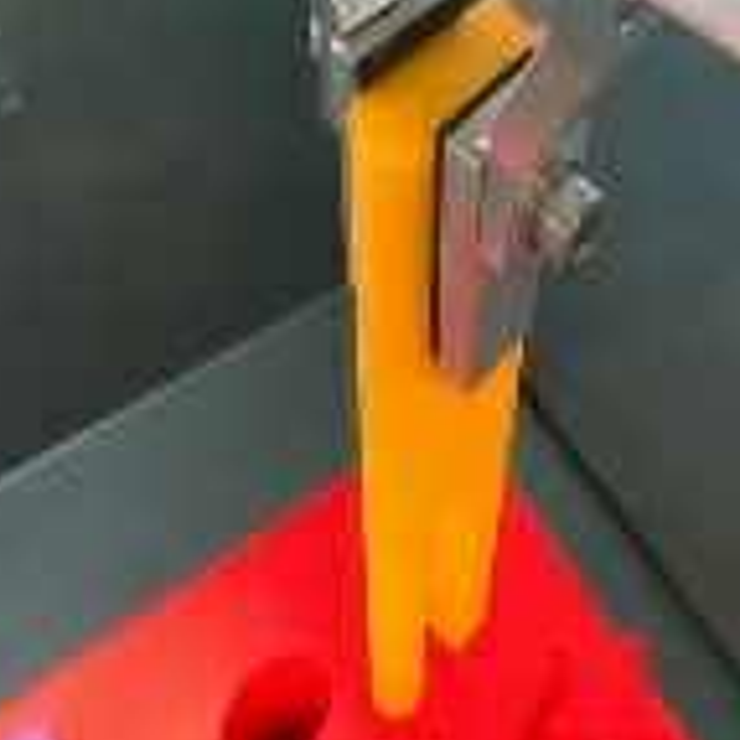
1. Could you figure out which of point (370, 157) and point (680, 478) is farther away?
point (680, 478)
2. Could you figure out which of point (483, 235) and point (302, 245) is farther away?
point (302, 245)
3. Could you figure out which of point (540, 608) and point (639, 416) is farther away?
point (639, 416)
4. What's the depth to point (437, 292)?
14.6 cm
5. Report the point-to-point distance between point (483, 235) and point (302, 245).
28.6 cm
